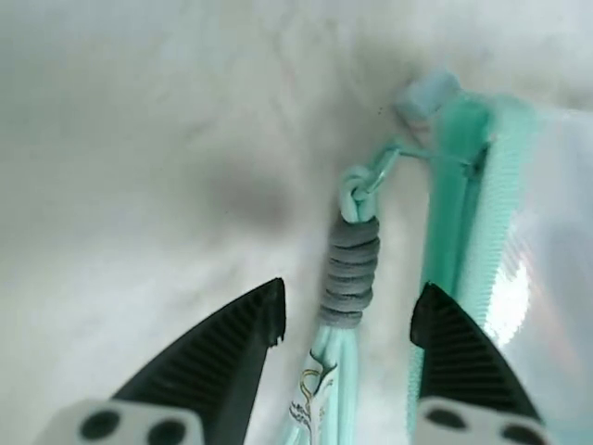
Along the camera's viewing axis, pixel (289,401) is 17.0 cm out.
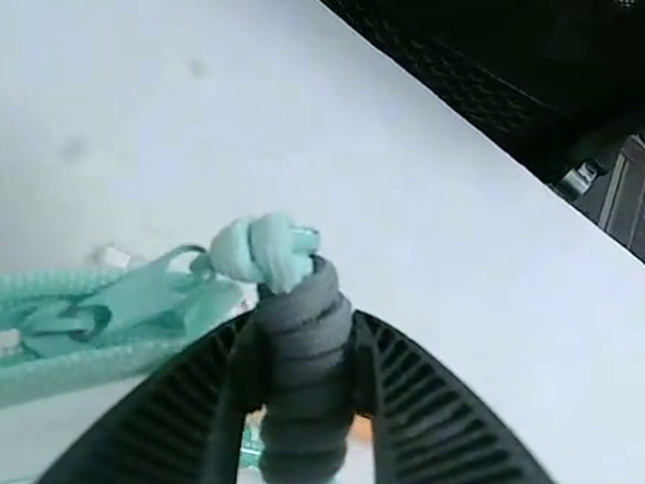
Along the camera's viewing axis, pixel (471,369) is 39.2 cm out.
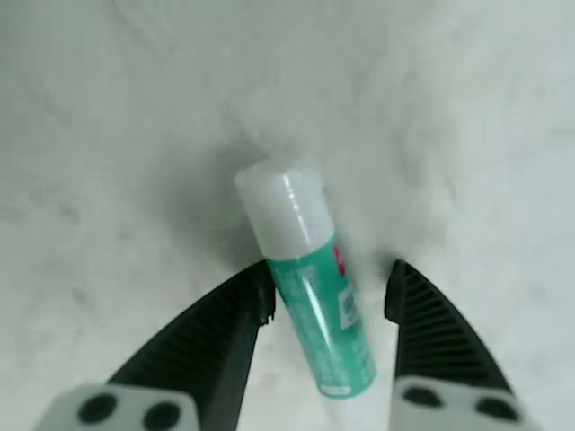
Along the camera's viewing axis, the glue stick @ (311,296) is 13.2 cm out.
